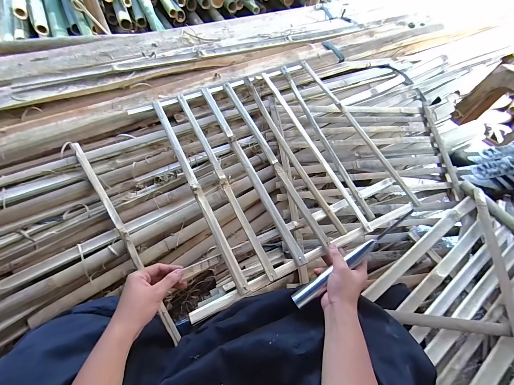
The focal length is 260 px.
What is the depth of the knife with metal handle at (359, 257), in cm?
45.7
